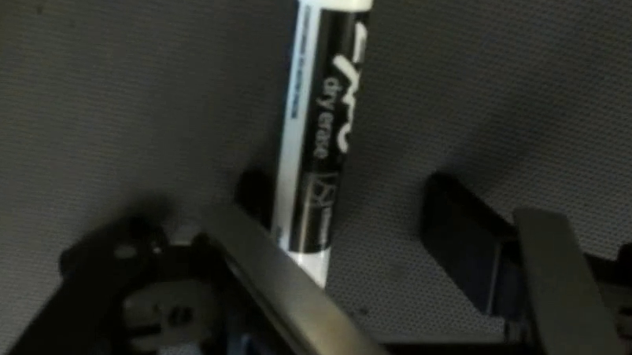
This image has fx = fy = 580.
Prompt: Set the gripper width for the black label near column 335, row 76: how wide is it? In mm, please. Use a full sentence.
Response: A gripper closing on the black label near column 335, row 76 needs an opening of about 12 mm.

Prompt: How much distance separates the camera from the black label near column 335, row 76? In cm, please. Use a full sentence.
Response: From the lens, the black label near column 335, row 76 is about 13.8 cm away.

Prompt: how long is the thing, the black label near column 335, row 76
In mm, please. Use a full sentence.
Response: The longest measurement of the black label near column 335, row 76 is around 63 mm.

